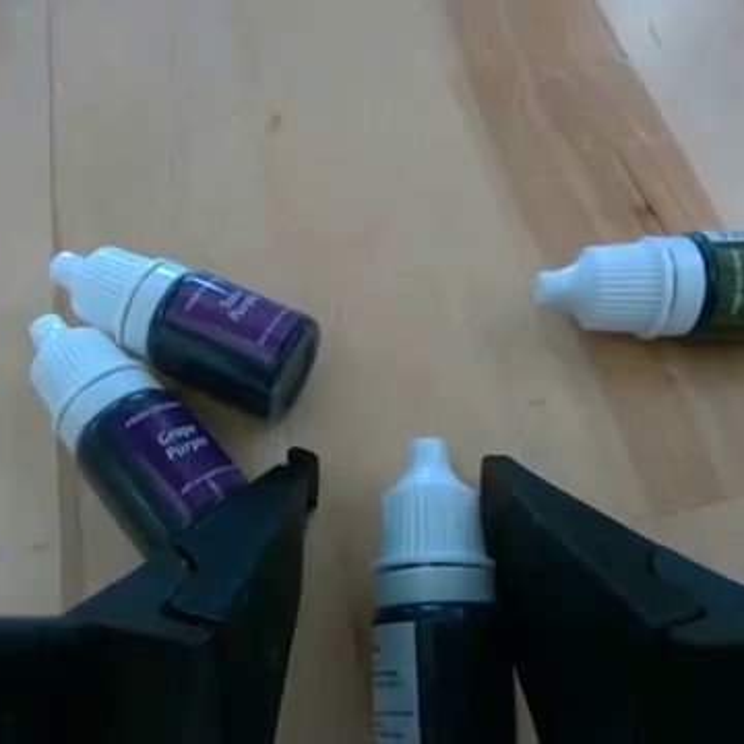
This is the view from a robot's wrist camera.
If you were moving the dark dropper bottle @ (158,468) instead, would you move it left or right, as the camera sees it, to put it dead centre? right
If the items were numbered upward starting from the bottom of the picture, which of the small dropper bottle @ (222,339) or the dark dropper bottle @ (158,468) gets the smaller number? the dark dropper bottle
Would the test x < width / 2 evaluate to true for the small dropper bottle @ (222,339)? yes
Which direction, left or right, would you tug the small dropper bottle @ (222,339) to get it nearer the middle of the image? right
